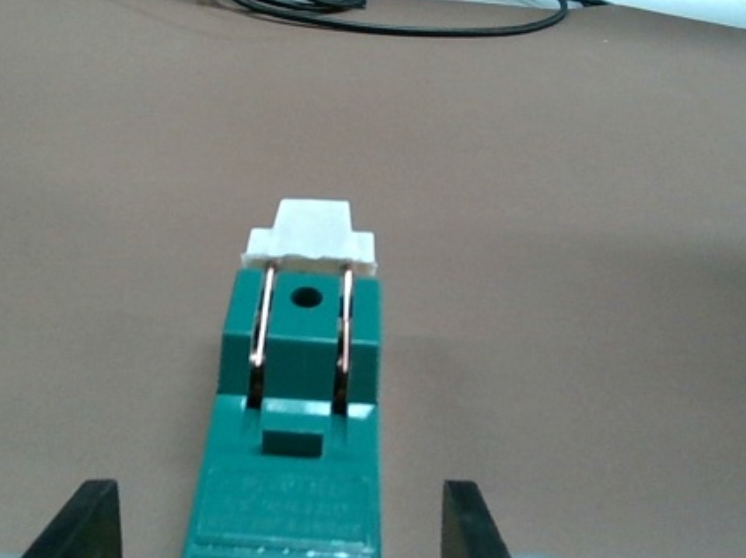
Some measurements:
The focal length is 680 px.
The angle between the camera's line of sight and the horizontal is 39 deg.
